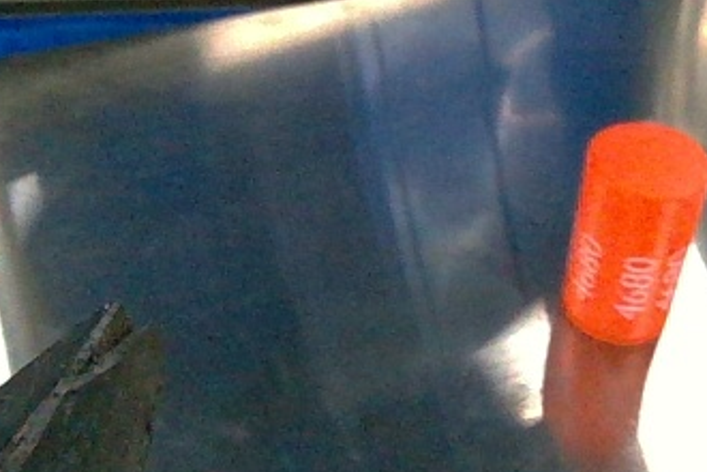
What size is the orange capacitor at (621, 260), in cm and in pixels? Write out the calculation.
Actual size ≈ 9.3 cm
Opposite edges: (599, 337), (661, 125)
Size in pixels = √((661 − 599)² + (337 − 125)²) = 221 px
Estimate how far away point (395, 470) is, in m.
0.31
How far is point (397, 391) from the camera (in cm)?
34.5
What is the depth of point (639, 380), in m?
0.35
